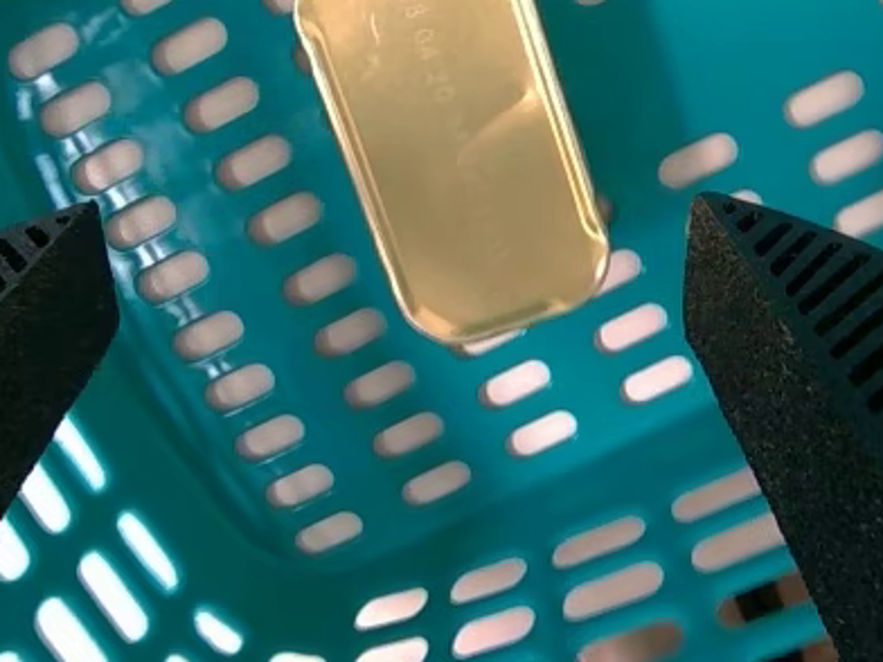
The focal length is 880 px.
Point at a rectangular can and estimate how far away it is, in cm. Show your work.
Position in the image: (420, 30)
Opposite edges: (348, 161), (557, 85)
Span in pixels = √((557 − 348)² + (161 − 85)²) = 222 px
Actual span ≈ 4.7 cm
Depth = focal length × actual span / span in pixels = 880 × 4.7 / 222 = 18.6 cm
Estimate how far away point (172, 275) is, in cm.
24.1
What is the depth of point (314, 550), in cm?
25.5
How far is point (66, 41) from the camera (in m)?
0.229
